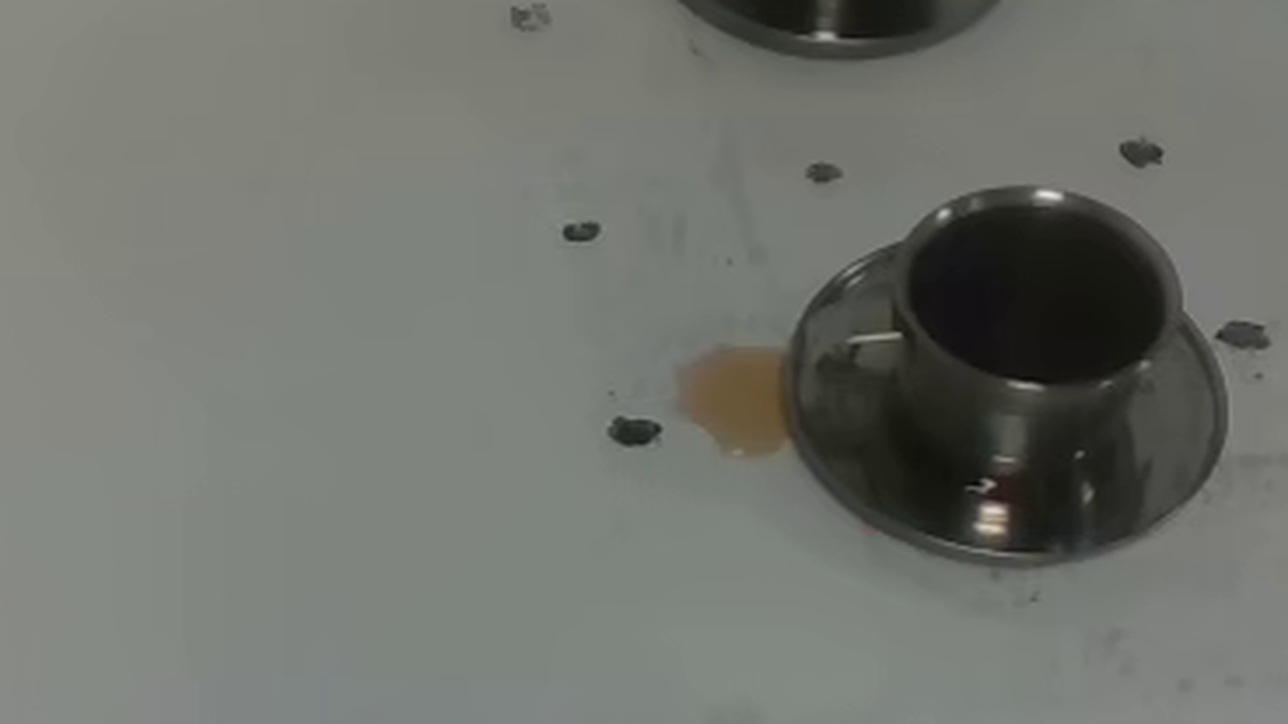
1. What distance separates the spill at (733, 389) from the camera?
46.2 cm
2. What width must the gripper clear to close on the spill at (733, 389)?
2.2 cm
